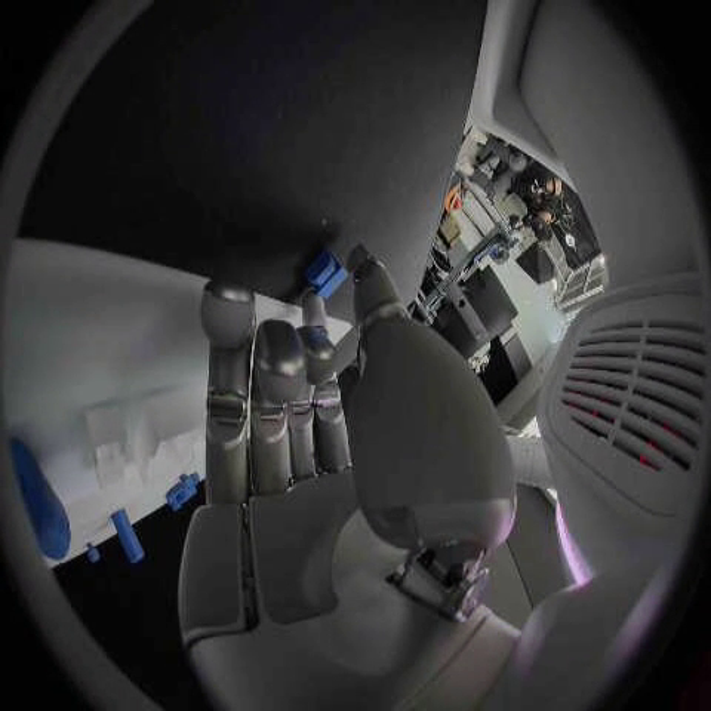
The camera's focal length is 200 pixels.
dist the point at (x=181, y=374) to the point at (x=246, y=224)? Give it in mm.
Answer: 77 millimetres
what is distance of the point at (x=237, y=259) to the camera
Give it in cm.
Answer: 7.2 centimetres
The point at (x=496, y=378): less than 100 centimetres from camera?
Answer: No
